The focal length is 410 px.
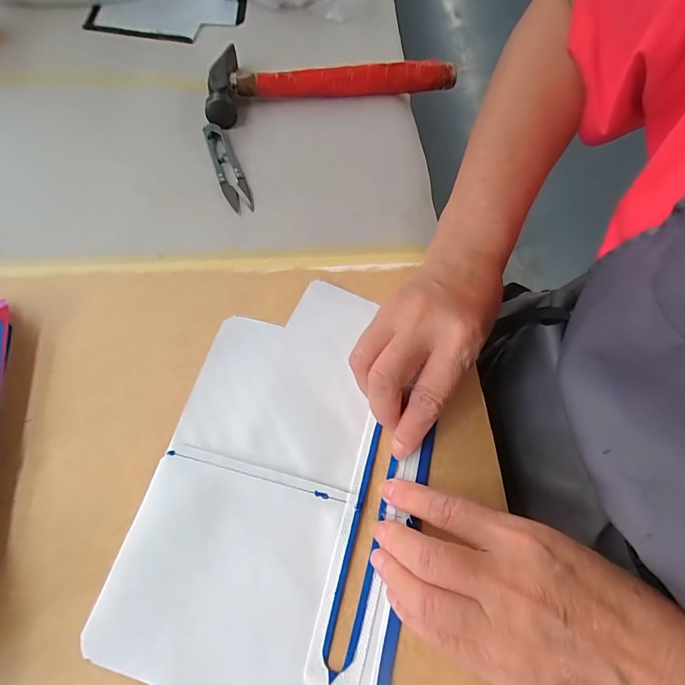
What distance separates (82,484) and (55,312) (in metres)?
0.128

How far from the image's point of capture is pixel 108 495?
255 millimetres

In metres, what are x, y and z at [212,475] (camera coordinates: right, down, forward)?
(-0.081, 0.083, 0.256)

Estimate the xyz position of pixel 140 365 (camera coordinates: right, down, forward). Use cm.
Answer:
(-14.1, 1.6, 28.5)

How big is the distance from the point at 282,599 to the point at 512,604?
0.404 ft

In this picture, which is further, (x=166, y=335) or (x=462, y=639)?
(x=166, y=335)

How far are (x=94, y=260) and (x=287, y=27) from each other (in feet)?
1.213

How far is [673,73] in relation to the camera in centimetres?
21.6

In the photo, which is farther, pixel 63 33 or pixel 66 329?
pixel 63 33

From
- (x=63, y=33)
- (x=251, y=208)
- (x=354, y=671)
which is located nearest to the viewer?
(x=354, y=671)

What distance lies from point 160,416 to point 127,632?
4.69 inches

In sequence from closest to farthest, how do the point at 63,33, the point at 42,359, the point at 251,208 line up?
the point at 42,359 → the point at 251,208 → the point at 63,33

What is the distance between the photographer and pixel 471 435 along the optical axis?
279 mm

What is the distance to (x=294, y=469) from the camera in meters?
0.261

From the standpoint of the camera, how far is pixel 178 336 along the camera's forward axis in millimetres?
297

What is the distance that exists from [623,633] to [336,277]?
26.2cm

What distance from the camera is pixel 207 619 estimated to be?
224mm

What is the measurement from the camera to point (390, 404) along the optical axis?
0.795 feet

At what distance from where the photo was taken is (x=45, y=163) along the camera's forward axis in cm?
40.5

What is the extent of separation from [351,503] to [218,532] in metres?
0.081

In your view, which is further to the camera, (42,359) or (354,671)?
(42,359)

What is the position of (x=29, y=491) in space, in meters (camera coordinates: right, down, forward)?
(-0.192, 0.092, 0.252)

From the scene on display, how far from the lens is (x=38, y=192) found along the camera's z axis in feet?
1.309
